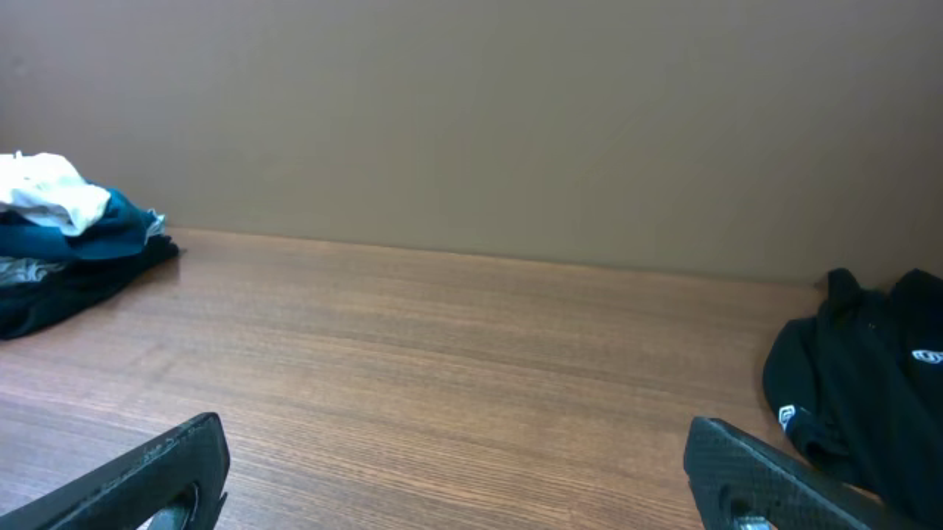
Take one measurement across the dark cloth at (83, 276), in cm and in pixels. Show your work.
Actual size ~ 5.3 cm
Endpoints: (78, 262), (93, 304)
Size in pixels = sqrt((93 - 78)**2 + (304 - 262)**2) = 45 px
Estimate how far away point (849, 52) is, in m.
0.462
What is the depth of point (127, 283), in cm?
58.6
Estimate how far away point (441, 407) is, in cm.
38.1
